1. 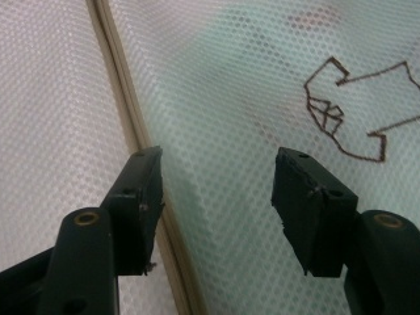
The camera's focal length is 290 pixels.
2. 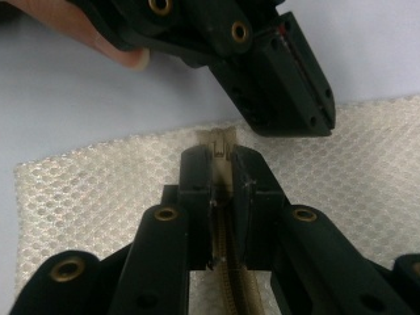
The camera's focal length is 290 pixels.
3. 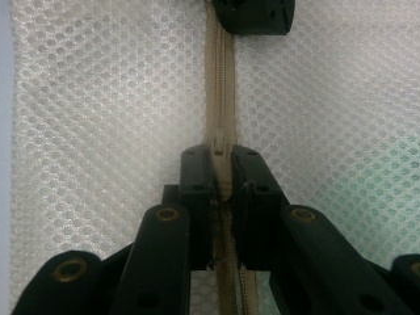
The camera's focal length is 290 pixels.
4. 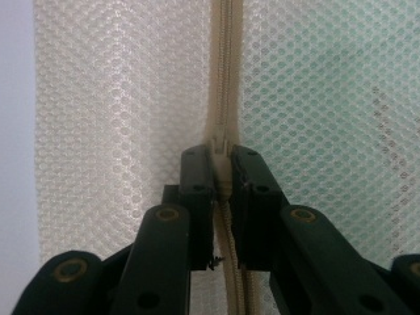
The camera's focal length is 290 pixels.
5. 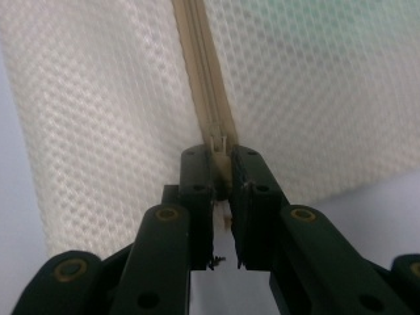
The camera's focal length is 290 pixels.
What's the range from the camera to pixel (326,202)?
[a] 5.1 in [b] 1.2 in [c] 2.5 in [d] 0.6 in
a
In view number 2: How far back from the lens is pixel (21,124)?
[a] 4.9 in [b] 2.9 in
a
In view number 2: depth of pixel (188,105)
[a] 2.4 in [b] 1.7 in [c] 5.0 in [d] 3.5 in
c
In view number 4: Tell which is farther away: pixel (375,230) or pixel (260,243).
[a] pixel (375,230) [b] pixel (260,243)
a
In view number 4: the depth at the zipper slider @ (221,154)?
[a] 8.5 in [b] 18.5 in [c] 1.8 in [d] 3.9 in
d
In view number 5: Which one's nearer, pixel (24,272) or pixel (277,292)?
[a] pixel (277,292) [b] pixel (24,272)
a
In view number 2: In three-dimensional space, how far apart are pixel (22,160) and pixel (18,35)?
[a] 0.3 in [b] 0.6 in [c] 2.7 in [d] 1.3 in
c
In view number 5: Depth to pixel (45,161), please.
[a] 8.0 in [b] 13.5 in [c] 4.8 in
c
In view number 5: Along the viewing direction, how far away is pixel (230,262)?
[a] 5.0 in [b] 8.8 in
a
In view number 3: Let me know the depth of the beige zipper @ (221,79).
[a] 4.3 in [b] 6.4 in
a
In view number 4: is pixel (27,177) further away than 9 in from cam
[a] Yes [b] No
b
